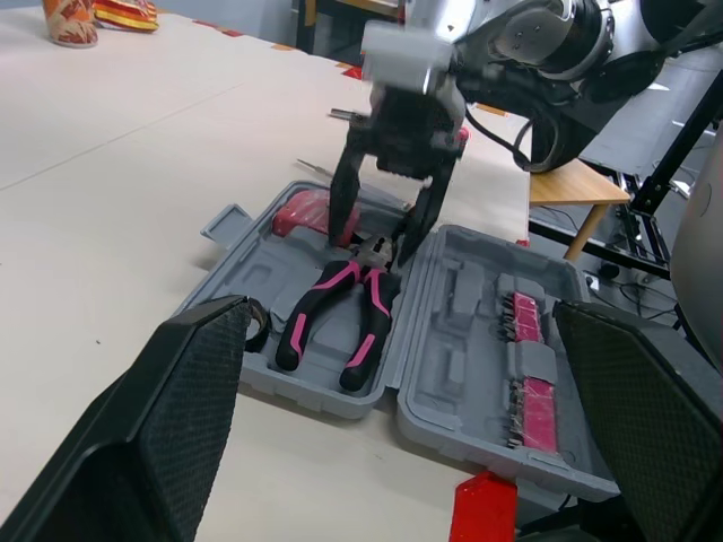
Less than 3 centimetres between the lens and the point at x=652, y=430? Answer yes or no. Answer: no
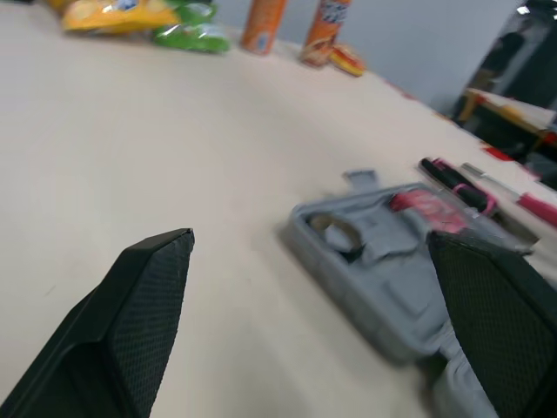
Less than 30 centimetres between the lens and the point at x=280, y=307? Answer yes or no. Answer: yes
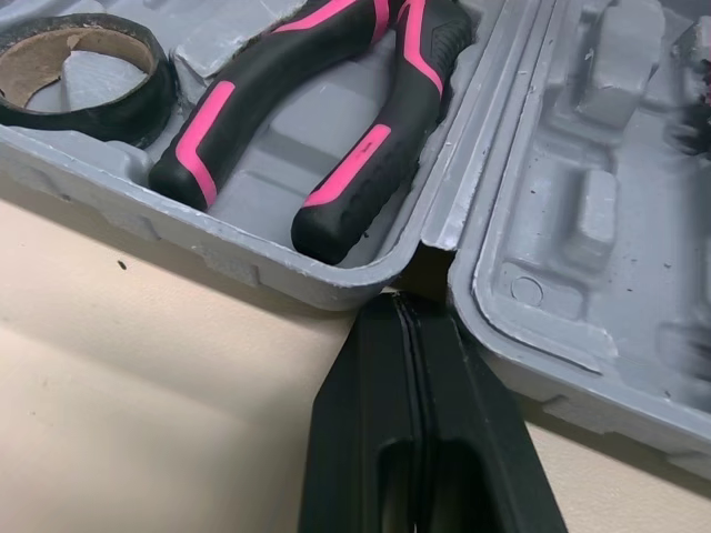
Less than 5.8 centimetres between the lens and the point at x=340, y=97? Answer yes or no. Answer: no
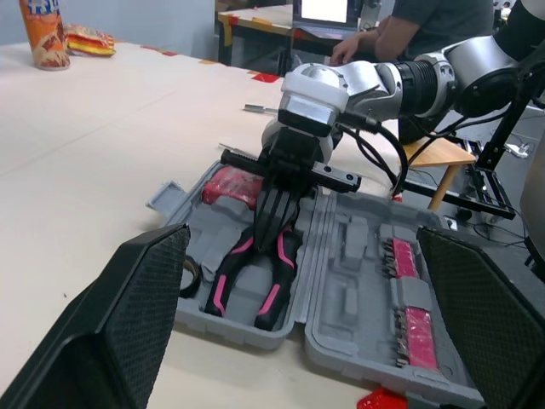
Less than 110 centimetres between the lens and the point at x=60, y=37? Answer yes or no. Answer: yes
